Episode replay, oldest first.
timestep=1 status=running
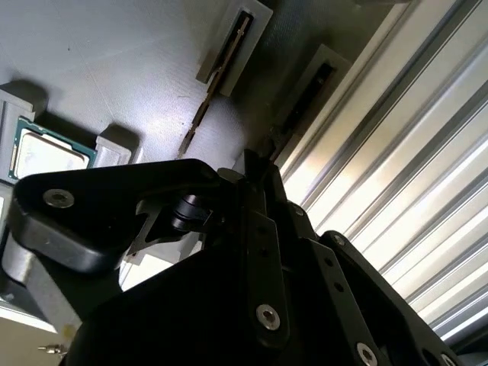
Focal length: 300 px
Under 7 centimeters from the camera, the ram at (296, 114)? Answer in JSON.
{"estimate": false}
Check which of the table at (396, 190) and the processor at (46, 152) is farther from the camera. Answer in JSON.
{"estimate": "table"}
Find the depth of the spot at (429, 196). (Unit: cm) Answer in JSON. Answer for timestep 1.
{"estimate_cm": 17.9}
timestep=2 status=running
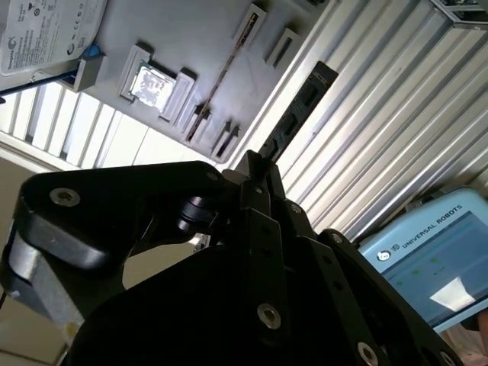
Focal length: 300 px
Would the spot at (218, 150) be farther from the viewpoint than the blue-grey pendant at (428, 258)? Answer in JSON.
{"estimate": false}
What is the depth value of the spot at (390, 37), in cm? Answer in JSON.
{"estimate_cm": 28.6}
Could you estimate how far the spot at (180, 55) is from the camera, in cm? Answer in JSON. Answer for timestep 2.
{"estimate_cm": 29.2}
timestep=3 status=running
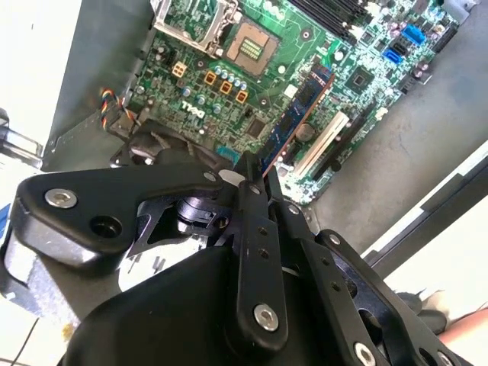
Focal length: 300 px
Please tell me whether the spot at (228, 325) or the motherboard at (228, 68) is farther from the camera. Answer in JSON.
{"estimate": "motherboard at (228, 68)"}
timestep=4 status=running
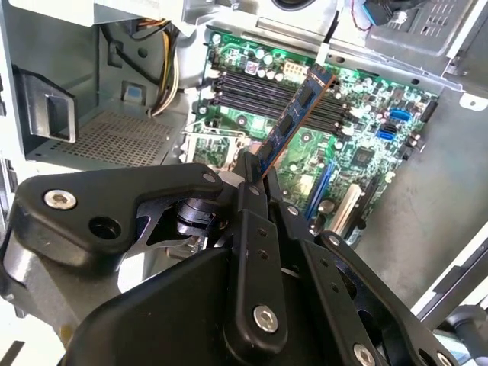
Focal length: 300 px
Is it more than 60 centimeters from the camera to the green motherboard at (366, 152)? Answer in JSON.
{"estimate": false}
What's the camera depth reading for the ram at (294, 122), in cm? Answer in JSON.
{"estimate_cm": 13.9}
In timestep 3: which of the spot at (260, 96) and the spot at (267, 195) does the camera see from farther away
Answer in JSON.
{"estimate": "spot at (260, 96)"}
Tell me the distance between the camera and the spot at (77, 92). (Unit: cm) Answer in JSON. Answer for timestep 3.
{"estimate_cm": 20.2}
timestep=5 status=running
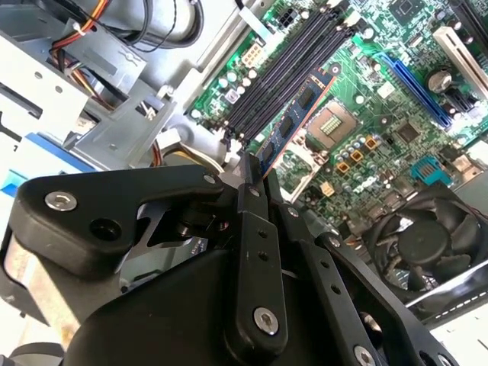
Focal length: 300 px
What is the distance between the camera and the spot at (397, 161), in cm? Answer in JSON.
{"estimate_cm": 32.6}
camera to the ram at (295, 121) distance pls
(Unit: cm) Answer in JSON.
{"estimate_cm": 13.6}
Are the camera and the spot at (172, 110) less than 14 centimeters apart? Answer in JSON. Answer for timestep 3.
{"estimate": false}
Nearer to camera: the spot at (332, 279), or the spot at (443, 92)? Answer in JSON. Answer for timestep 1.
{"estimate": "spot at (332, 279)"}
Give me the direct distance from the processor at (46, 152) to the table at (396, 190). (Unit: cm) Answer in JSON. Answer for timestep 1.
{"estimate_cm": 19.0}
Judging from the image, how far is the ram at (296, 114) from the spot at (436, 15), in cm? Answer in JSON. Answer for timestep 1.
{"estimate_cm": 7.7}
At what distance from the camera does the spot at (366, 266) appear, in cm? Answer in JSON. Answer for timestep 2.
{"estimate_cm": 10.5}
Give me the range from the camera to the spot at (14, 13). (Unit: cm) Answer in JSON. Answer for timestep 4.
{"estimate_cm": 15.6}
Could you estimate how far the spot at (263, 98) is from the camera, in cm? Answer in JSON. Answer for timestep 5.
{"estimate_cm": 28.8}
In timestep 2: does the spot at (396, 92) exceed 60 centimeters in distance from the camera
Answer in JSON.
{"estimate": false}
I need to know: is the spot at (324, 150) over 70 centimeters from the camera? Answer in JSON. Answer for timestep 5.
{"estimate": false}
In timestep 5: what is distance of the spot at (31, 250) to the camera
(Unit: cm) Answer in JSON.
{"estimate_cm": 6.6}
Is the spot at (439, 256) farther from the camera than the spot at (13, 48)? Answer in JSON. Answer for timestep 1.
{"estimate": true}
